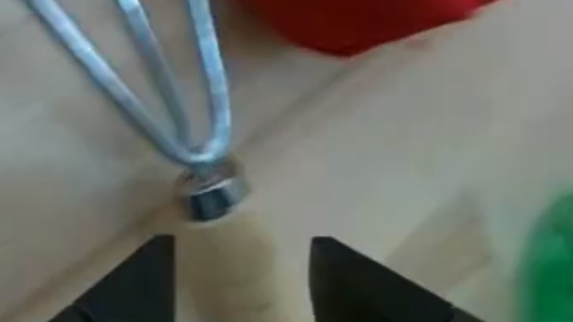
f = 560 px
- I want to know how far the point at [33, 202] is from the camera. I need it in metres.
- About 0.109 metres.
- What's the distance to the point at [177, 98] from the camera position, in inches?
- About 5.1 inches.
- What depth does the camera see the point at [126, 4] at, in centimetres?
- About 12.1 centimetres.
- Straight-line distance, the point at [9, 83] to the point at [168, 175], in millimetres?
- About 42 millimetres.
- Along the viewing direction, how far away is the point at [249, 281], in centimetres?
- About 14.5 centimetres.
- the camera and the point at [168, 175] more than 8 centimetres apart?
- Yes.
